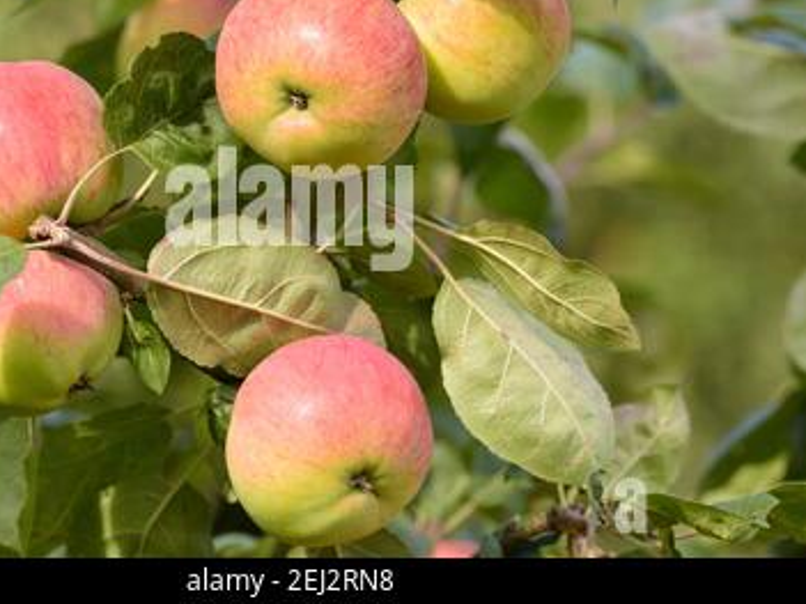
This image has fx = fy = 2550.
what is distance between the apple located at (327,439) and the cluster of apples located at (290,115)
107 mm
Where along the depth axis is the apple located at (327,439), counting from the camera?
814 mm
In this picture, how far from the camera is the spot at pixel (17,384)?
855 mm
